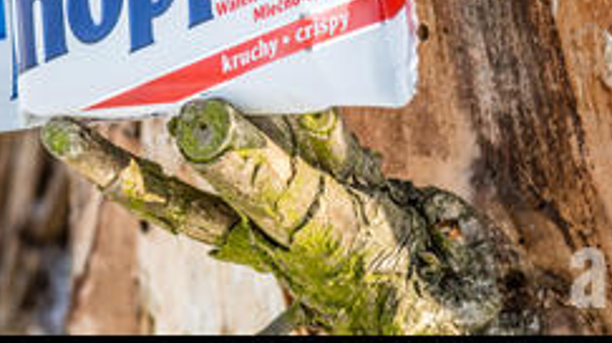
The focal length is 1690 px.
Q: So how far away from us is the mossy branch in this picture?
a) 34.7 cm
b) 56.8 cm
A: a)
